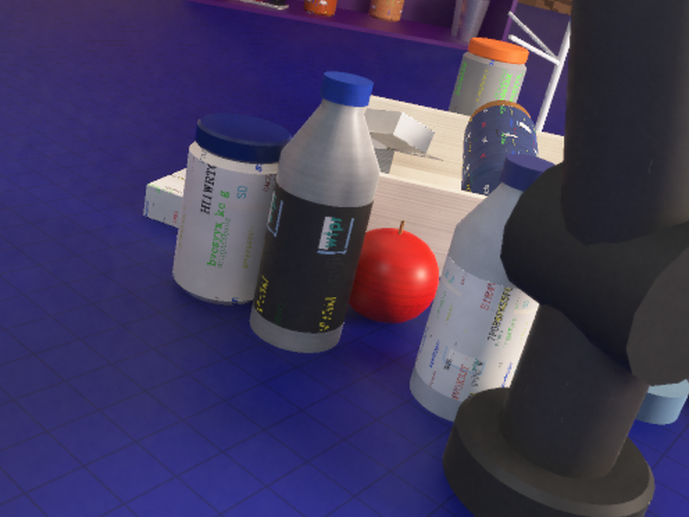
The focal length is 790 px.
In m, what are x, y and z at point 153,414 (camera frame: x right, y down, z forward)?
(-0.104, 0.085, 0.419)

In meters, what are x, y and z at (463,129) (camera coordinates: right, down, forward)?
(0.134, -0.147, 0.913)

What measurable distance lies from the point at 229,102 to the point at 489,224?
2.255ft

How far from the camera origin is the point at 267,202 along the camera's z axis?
51.8 cm

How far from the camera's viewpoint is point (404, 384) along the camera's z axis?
1.656 feet

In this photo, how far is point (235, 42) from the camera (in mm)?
1469

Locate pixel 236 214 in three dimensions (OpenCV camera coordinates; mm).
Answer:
(-71, -29, 512)

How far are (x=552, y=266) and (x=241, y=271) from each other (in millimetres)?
233

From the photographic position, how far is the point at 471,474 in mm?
400

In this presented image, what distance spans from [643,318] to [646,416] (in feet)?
0.726

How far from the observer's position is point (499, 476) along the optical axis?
38.7cm

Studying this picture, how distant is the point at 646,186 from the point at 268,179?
252 millimetres

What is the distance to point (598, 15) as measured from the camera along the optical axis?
0.987 ft

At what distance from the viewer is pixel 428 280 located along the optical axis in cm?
54.6

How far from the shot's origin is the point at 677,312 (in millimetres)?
341

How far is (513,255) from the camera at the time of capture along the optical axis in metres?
0.392
